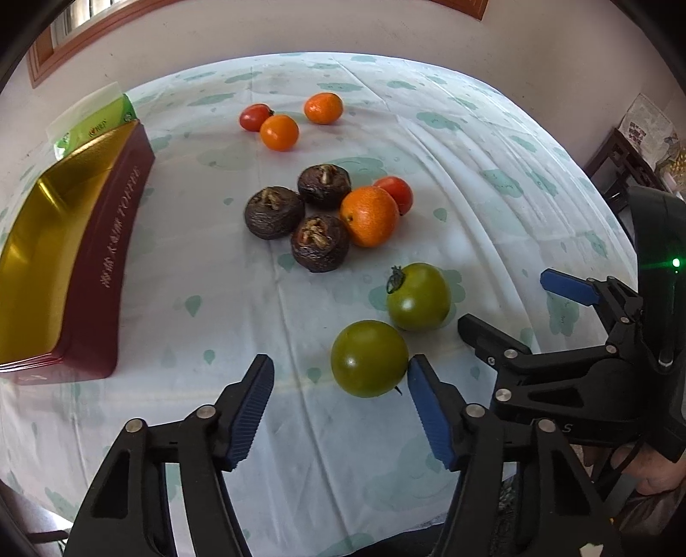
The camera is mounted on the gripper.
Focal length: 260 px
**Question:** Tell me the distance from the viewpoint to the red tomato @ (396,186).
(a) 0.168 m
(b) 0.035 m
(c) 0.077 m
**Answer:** (a)

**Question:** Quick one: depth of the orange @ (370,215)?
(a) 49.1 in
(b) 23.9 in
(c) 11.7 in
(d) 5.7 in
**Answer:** (d)

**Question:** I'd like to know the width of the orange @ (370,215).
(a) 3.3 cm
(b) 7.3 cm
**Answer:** (a)

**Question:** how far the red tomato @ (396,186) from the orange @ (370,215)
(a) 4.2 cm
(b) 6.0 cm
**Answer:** (a)

